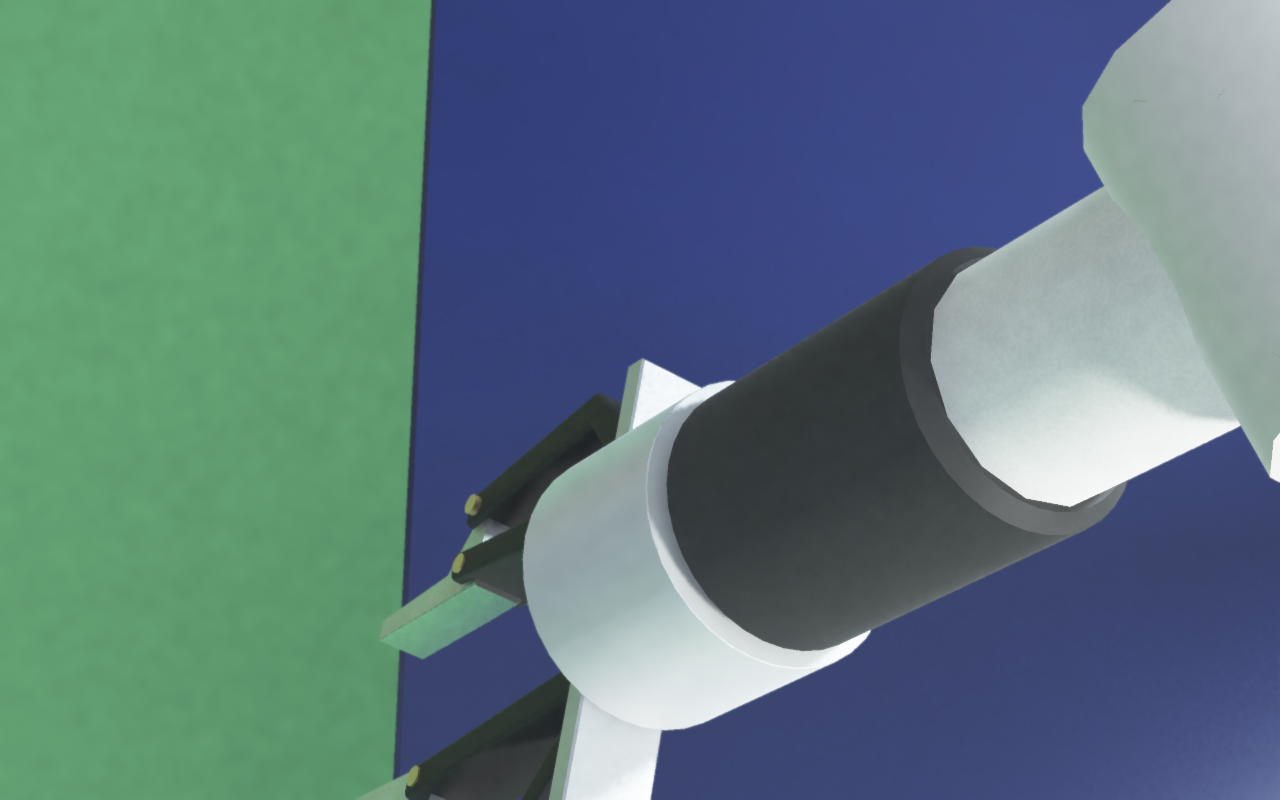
- point (826, 540) vs point (750, 355) farther: point (750, 355)
- distance from camera to point (1211, 244): 15.7 inches
- estimated depth of point (536, 765): 22.3 inches
- direct distance point (589, 128)–point (1211, 244): 21.0 inches
